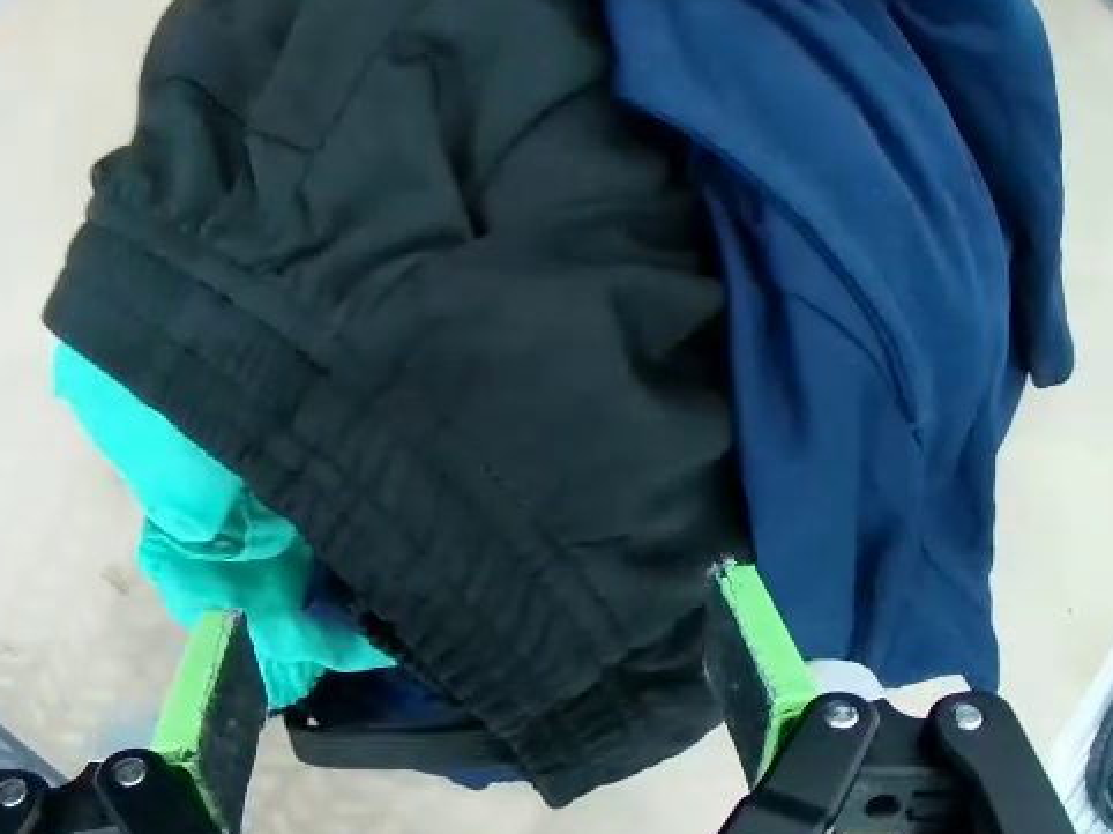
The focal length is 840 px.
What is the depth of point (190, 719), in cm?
10.2
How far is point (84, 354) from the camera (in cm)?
17.3
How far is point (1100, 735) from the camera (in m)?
0.48
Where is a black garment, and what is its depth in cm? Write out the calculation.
Location: (389, 255)
Edges: (294, 521), (661, 134)
Size in pixels = √((661 − 294)² + (521 − 134)²) = 533 px
Real size ≈ 11.1 cm
Depth = focal length × real size ÷ size in pixels = 840 × 11.1 ÷ 533 = 17.5 cm
